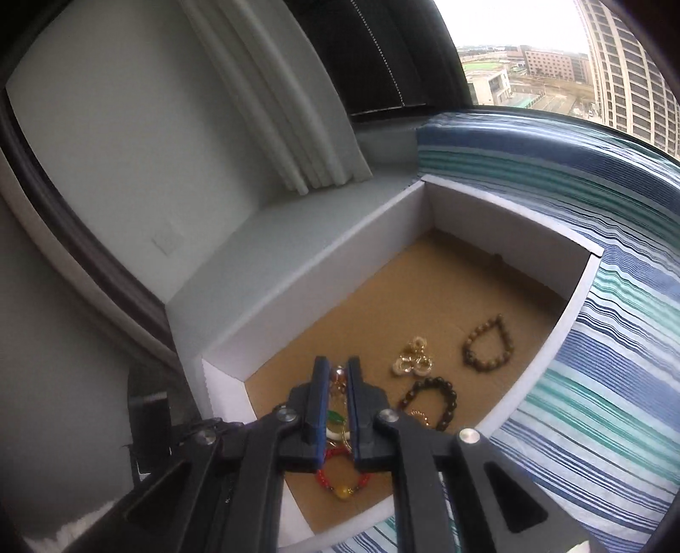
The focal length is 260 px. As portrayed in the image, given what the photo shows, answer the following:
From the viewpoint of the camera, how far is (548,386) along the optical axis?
221 millimetres

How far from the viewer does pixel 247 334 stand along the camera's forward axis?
377 millimetres

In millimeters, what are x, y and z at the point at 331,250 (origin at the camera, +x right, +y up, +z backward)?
(-9, 64, -385)

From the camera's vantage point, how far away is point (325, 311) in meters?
0.438

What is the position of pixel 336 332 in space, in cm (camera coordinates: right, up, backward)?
(-0.1, -6.2, -40.8)

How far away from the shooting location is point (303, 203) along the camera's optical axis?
767mm

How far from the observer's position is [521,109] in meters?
0.392

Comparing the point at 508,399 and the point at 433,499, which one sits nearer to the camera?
the point at 433,499

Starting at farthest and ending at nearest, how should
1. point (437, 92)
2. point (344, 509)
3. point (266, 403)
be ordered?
point (437, 92) > point (266, 403) > point (344, 509)

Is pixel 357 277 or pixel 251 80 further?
pixel 251 80

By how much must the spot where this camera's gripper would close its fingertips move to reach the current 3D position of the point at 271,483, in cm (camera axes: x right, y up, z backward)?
(-1.8, -1.2, 7.7)

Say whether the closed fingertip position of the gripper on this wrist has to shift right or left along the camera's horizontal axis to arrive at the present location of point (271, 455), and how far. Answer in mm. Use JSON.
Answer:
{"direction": "left", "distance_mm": 19}

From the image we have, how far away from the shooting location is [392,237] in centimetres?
42.9

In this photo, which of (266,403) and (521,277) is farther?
(266,403)

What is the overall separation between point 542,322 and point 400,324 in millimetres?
210

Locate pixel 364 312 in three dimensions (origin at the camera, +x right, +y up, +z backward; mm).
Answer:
(43, -30, -409)

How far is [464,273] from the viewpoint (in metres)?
0.372

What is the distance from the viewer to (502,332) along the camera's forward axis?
0.289 m

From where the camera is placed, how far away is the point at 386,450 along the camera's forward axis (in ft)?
0.226

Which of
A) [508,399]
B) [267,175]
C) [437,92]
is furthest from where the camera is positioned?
[267,175]

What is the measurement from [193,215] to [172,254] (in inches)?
5.93

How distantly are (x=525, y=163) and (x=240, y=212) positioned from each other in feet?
2.891

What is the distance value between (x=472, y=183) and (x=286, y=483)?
2.172 ft

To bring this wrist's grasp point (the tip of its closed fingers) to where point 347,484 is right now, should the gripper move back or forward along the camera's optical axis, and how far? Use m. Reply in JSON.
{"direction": "forward", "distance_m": 0.126}

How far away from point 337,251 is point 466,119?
0.475 m

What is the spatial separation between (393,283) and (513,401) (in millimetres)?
282

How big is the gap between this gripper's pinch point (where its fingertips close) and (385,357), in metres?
0.233
